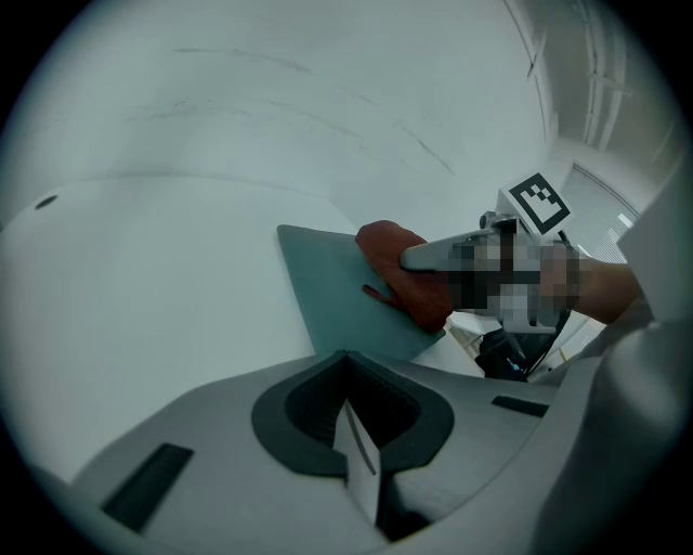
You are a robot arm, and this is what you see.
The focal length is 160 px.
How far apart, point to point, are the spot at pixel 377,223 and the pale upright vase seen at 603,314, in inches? not in this picture
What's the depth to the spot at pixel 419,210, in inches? 28.0
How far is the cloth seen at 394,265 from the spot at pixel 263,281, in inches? 5.8
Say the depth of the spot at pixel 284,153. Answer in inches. 13.9
